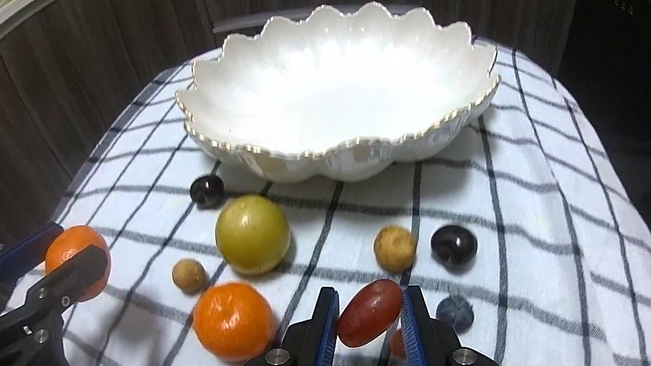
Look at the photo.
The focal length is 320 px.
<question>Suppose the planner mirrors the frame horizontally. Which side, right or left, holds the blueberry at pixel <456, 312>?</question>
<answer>left</answer>
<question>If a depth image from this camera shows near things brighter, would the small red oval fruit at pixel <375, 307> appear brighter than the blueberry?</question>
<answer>yes</answer>
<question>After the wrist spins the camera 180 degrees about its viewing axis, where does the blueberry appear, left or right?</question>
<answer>left</answer>
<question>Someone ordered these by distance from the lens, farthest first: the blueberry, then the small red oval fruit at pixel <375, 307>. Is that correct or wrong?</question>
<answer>correct</answer>
